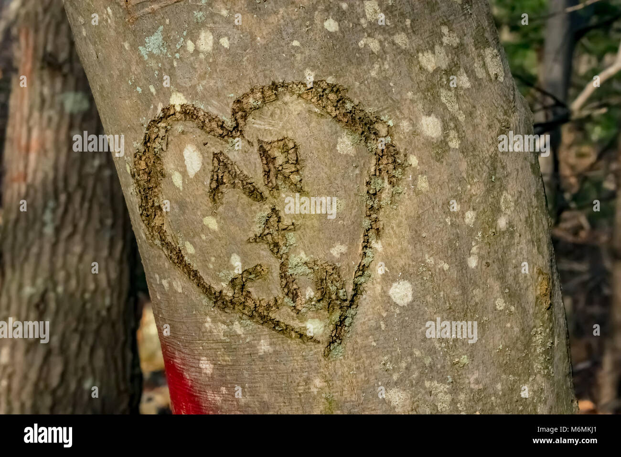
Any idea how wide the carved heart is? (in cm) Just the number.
18.0
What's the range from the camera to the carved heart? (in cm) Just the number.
56.3
